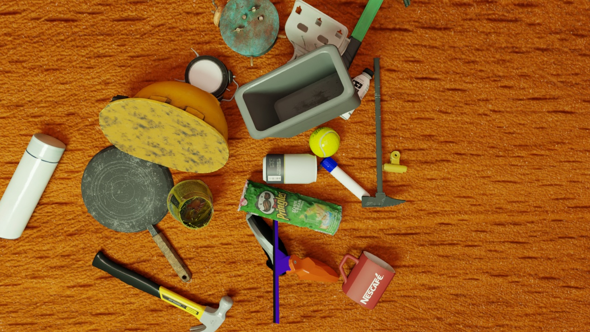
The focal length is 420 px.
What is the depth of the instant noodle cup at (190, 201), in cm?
88.8
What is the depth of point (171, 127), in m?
0.785
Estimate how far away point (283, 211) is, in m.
0.885
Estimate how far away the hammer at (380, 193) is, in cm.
92.2
